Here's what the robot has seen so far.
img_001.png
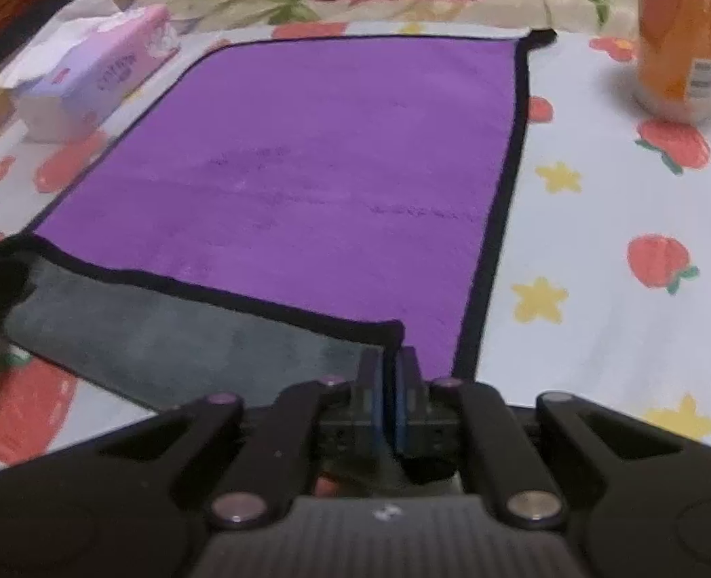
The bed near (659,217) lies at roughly 220mm from the camera.
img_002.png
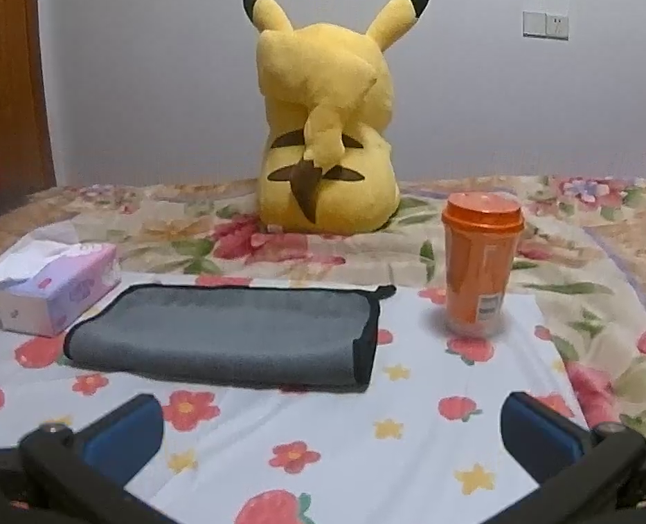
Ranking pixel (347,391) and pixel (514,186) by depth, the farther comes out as pixel (514,186).
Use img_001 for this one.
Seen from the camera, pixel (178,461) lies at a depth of 69mm.
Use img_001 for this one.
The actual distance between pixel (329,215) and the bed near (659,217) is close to 172mm.
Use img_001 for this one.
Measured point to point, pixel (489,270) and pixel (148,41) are 398mm apart.
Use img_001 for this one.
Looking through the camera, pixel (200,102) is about 363mm away.
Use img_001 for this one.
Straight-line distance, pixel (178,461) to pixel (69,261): 252mm.
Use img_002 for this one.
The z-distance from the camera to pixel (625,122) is 1635mm.
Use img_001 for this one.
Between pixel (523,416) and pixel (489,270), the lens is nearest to pixel (523,416).
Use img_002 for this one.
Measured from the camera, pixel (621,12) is 1478mm away.
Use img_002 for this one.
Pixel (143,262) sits 786mm from the camera.
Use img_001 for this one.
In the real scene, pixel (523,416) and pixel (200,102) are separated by 357mm, point to point.
